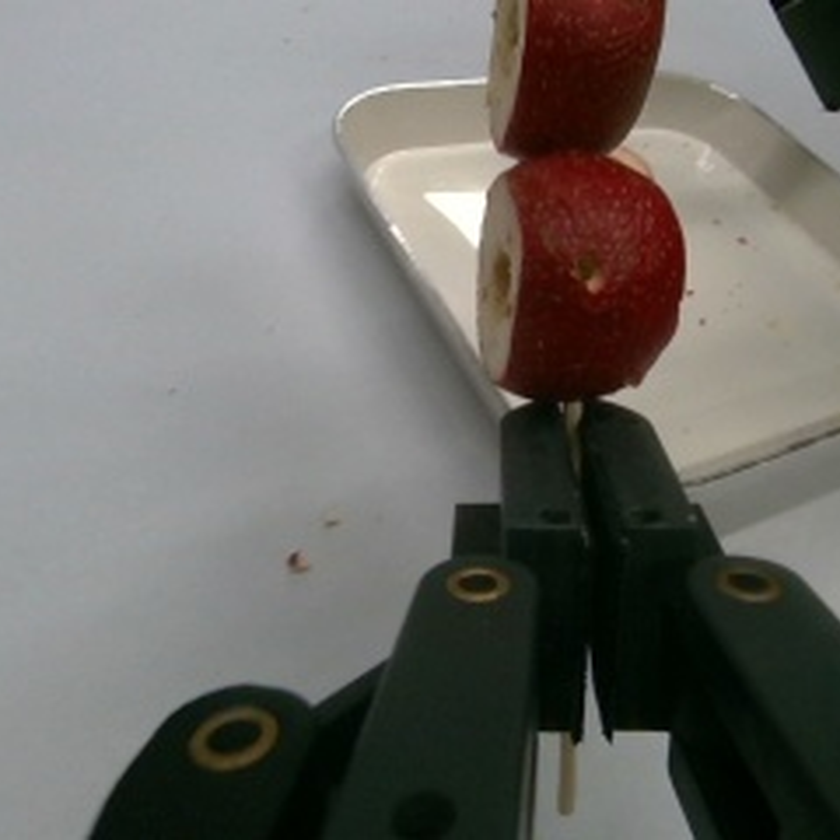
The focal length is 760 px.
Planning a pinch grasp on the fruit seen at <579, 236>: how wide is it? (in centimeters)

2.7 centimeters or so.

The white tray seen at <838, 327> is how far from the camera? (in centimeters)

It's about 21.5 centimeters away.

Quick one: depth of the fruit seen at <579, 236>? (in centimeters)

I'd estimate 8.6 centimeters.

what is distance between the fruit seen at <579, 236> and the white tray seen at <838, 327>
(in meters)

Just about 0.156 meters.

